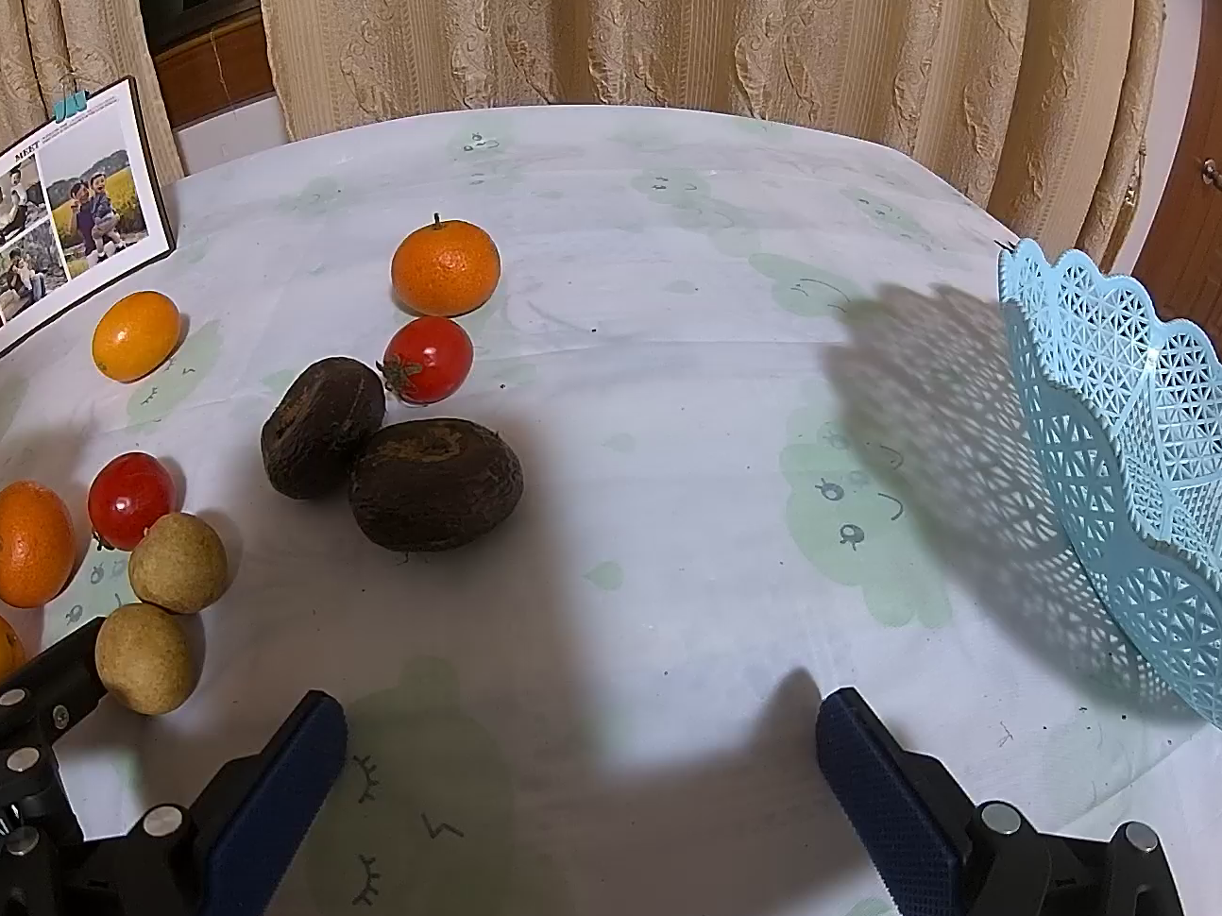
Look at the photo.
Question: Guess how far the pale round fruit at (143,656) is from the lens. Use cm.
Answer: 10.0

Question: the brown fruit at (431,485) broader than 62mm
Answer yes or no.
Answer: no

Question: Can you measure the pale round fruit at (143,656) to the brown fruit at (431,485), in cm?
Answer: 7.8

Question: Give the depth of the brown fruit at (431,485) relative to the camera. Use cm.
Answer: 12.3

